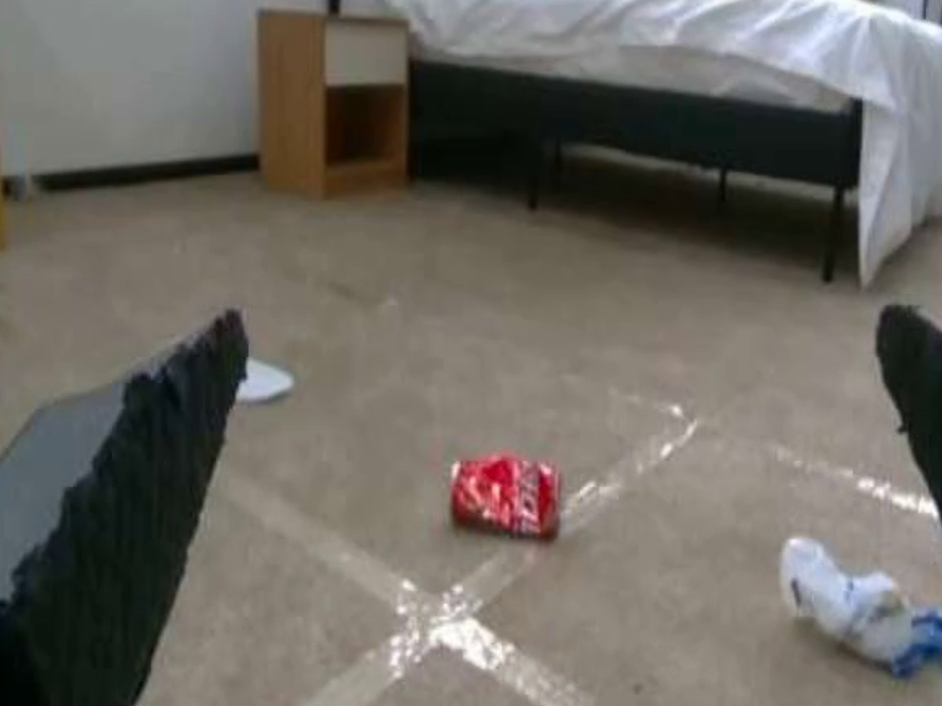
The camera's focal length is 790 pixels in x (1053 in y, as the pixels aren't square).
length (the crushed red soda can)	13.2 centimeters.
